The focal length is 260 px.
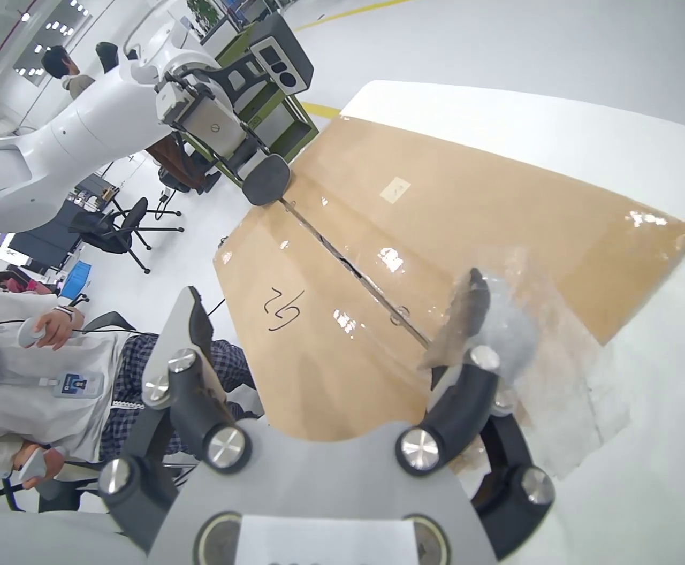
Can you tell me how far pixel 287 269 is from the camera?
0.229m

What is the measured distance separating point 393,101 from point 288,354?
1.817 ft

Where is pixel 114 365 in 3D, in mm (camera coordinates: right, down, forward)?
(-621, 260, 717)

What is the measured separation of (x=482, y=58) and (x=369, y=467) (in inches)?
79.42

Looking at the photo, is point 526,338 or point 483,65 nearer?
point 526,338

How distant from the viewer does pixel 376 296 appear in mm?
166

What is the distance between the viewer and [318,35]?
9.812 feet

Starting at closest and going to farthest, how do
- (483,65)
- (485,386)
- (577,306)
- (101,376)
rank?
1. (485,386)
2. (577,306)
3. (101,376)
4. (483,65)

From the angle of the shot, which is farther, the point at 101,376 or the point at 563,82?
the point at 563,82

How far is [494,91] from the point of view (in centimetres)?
37.6

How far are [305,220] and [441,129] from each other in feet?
1.125

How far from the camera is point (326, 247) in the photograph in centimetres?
21.0

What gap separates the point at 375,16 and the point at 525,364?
3.515m

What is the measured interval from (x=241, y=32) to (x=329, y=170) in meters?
1.701

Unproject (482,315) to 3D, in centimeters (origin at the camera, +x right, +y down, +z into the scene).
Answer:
(4.7, 1.3, 7.8)

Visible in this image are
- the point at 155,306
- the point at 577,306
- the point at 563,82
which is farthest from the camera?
the point at 155,306

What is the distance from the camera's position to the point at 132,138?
0.331 m

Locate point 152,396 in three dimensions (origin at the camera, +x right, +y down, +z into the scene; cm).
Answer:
(-5.3, 3.6, 7.5)

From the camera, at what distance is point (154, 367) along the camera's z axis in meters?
0.084

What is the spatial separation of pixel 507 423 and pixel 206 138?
31.5cm

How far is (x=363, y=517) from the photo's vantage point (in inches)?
1.91

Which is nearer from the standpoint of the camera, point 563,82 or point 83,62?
point 563,82

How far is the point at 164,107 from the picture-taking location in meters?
0.181
